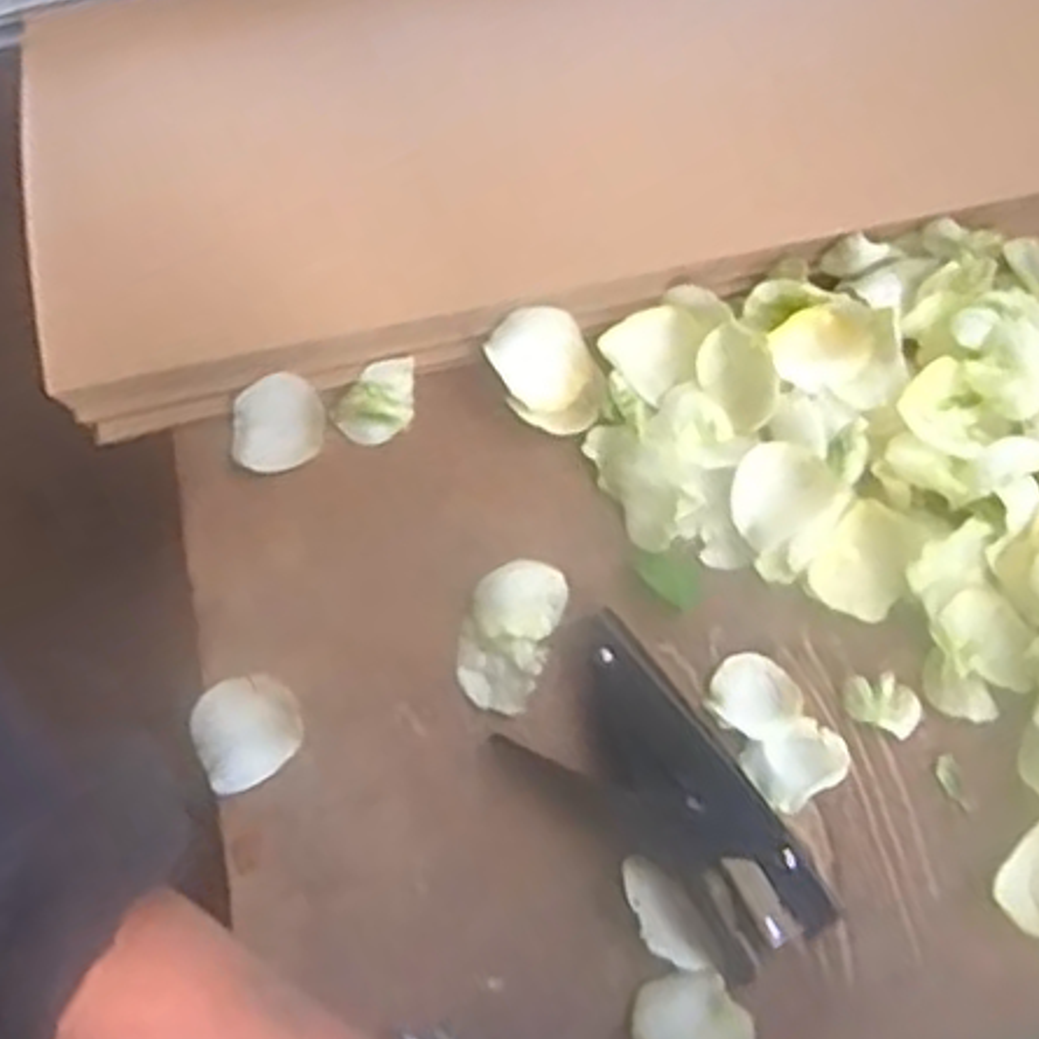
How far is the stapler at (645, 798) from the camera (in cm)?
54.3
